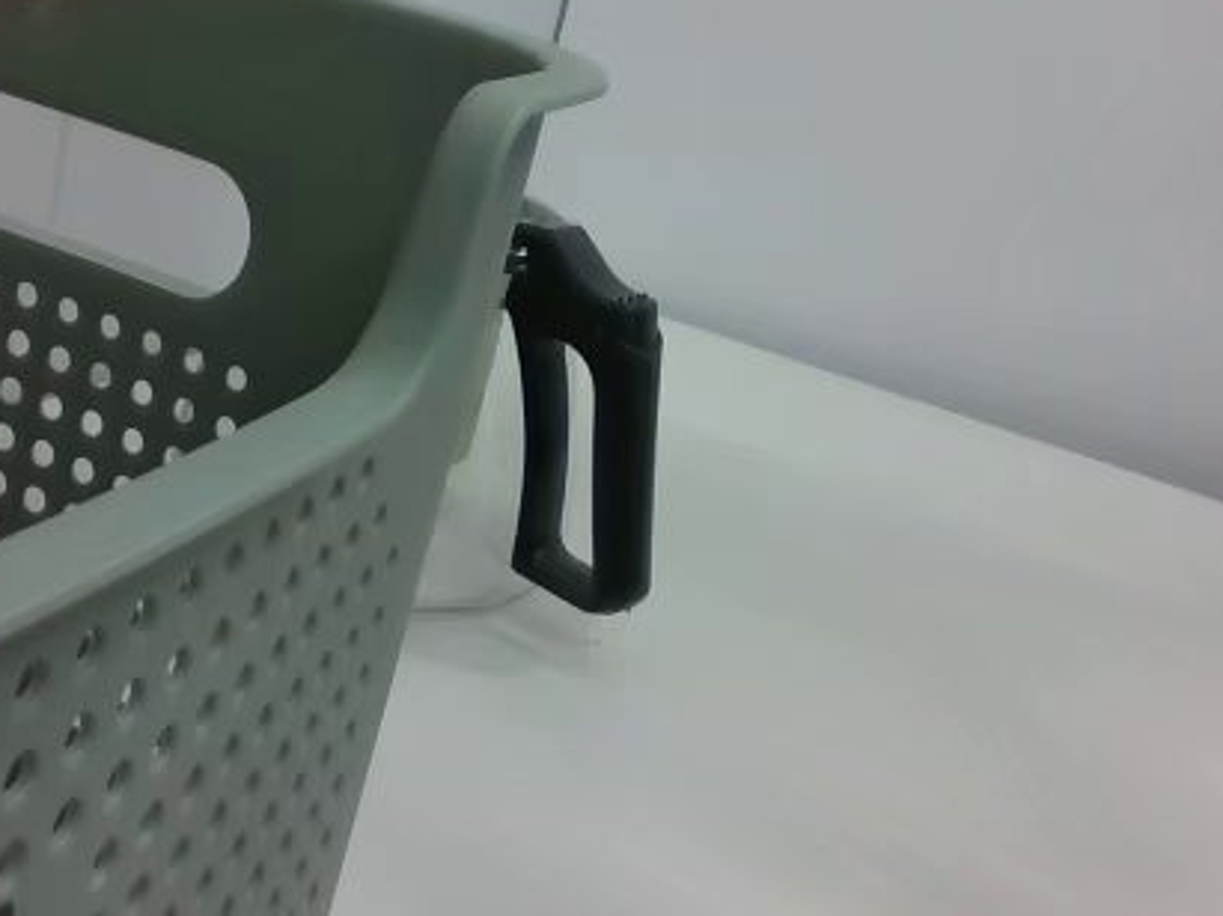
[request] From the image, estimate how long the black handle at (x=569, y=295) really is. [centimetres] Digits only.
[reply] 10.5
